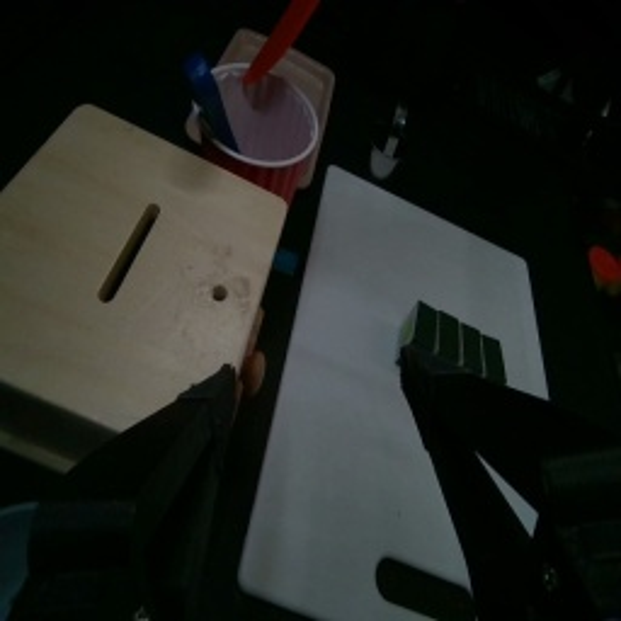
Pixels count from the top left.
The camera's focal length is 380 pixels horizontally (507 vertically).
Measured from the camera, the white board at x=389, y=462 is 326 millimeters away.
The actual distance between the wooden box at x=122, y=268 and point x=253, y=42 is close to 448 millimeters.
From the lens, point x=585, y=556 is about 68 millimeters away.
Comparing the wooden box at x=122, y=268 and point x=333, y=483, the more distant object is point x=333, y=483.
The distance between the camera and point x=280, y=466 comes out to 300 millimeters.
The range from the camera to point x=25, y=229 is 204 millimeters.
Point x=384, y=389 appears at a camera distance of 356 millimeters.
